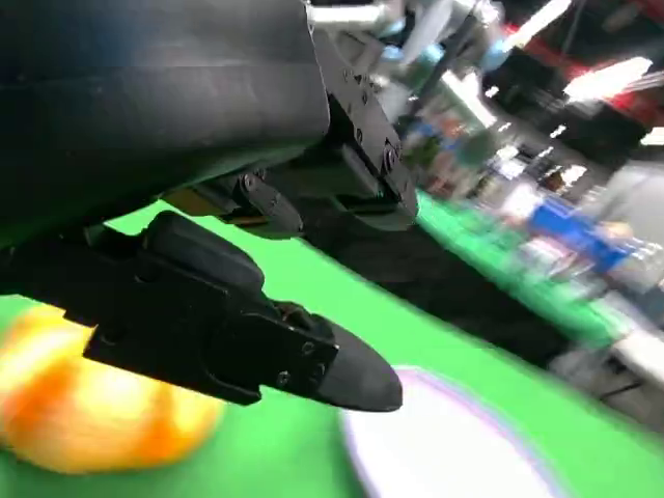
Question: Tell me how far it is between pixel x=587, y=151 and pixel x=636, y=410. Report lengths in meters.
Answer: 3.73

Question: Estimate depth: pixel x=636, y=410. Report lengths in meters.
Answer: 2.73

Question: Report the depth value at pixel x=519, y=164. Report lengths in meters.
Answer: 5.55

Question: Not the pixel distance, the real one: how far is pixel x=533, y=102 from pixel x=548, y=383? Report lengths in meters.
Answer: 5.58

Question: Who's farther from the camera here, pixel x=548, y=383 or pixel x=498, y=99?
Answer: pixel x=498, y=99

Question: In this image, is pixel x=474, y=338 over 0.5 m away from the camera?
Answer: yes

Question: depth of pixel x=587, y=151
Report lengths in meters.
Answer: 5.31

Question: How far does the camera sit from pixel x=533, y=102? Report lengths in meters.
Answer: 5.30

